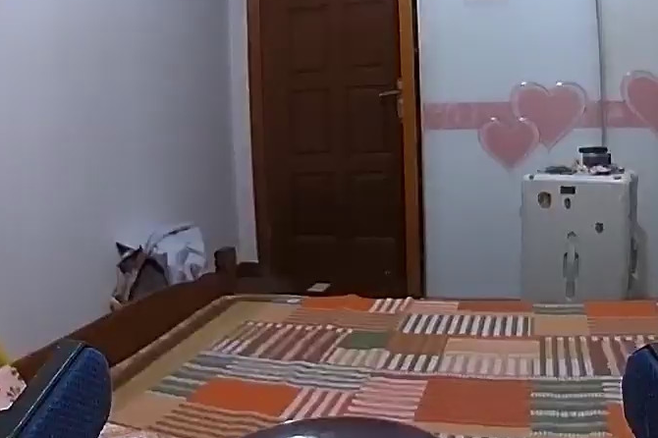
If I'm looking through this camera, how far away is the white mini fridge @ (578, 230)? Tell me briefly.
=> Estimated at 1.822 m.
